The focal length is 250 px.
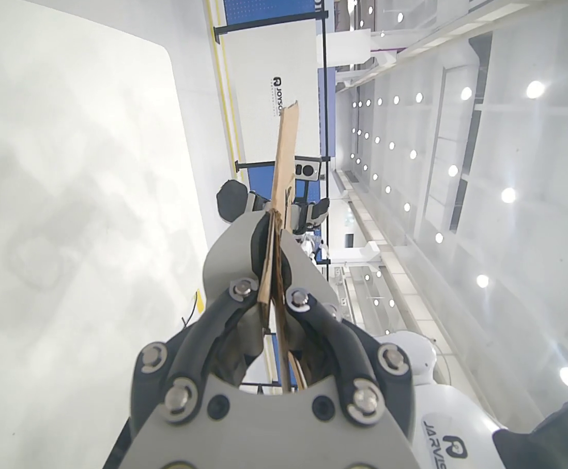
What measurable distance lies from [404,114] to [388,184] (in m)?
1.711

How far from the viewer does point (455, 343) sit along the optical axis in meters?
4.679

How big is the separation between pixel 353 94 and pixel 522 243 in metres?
5.275

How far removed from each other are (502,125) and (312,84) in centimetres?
322.0

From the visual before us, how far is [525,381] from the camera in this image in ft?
11.279

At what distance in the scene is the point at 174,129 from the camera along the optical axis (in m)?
0.571

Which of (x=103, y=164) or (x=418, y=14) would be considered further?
(x=418, y=14)

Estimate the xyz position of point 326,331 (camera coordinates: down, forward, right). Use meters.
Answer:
(0.030, 0.078, 0.013)

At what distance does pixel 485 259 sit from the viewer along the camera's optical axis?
4.145 m

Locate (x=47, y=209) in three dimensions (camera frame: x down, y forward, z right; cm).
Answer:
(-3.0, 27.3, -28.4)

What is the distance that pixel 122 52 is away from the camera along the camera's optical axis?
0.391 m

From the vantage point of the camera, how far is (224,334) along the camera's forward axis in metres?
0.078

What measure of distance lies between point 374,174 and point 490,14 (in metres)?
4.164

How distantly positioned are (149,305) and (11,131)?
13.83 inches

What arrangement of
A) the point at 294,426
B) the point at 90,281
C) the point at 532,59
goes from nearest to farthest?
the point at 294,426 → the point at 90,281 → the point at 532,59

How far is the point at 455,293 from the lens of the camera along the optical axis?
4.736 metres

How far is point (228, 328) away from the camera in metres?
0.080

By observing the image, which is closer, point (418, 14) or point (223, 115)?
point (223, 115)

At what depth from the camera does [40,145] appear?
26.0cm

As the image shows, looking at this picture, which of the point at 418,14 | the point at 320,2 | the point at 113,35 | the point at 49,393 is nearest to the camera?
the point at 49,393

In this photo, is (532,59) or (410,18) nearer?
(532,59)

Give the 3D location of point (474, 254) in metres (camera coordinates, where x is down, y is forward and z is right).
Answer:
(0.357, 4.332, 3.342)

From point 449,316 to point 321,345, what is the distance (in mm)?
5948
